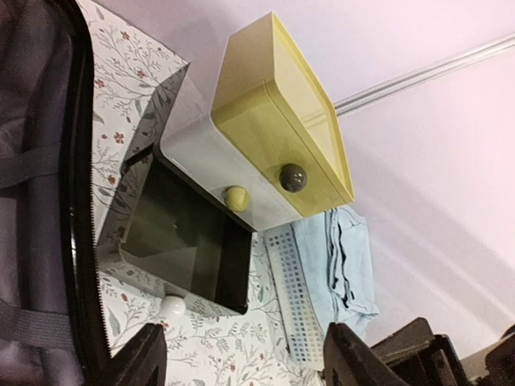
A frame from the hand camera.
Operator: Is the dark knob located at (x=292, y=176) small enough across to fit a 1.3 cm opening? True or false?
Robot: false
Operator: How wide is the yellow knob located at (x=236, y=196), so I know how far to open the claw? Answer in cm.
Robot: 3
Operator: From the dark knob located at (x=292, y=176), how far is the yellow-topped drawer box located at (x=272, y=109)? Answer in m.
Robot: 0.08
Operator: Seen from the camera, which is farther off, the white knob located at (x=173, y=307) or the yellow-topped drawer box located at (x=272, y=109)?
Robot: white knob
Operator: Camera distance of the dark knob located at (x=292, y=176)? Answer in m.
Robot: 0.30
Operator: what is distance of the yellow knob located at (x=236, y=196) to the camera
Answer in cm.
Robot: 33
